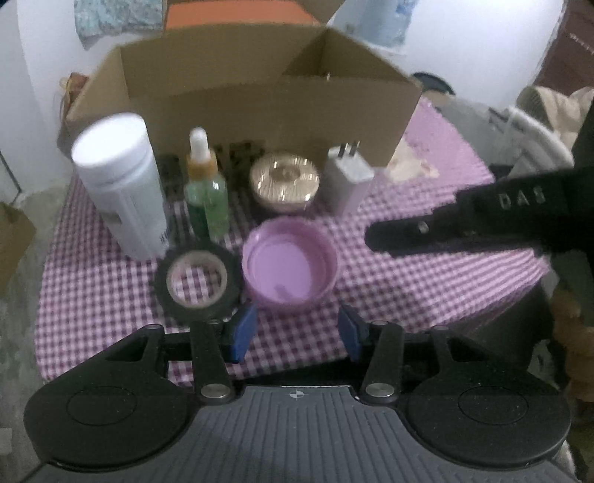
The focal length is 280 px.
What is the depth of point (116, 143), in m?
0.120
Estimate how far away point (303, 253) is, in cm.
21.4
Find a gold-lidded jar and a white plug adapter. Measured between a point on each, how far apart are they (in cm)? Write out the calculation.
Gold-lidded jar: at (283, 182), depth ~ 20.1 cm
White plug adapter: at (347, 178), depth ~ 21.1 cm
Difference in the image plane ~ 4.9 cm
Depth difference = 21.1 - 20.1 = 1.0 cm
Distance = sqrt(difference in the image plane**2 + depth difference**2) = sqrt(4.9**2 + 1.0**2) = 5.0 cm
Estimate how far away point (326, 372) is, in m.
0.169
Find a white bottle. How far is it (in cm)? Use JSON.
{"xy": [118, 182], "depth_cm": 12.8}
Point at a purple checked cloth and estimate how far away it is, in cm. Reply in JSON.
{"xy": [408, 268], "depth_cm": 22.5}
